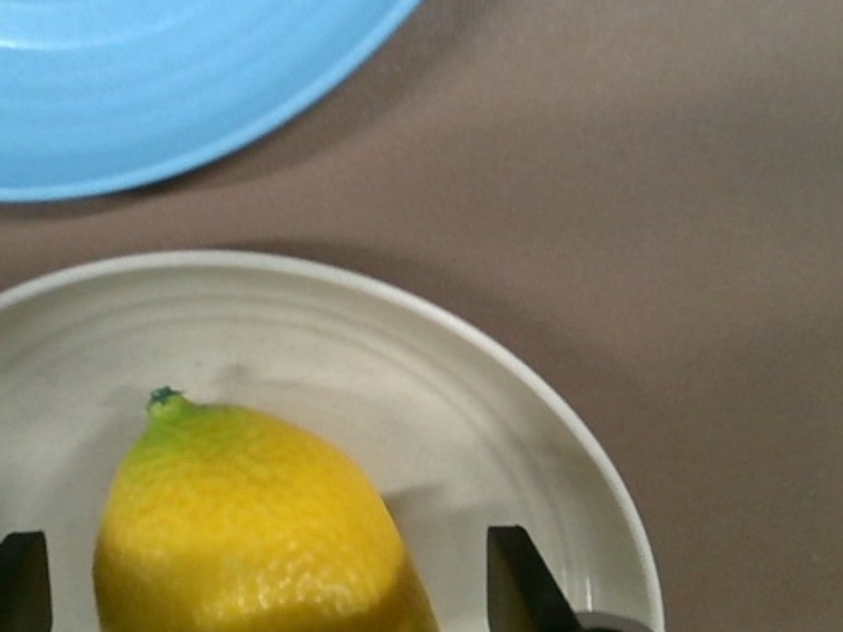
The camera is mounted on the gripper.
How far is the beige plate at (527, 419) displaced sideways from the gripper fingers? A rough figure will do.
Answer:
5 centimeters to the right or so.
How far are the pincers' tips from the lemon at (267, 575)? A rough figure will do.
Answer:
The lemon at (267, 575) is 4 centimeters away.
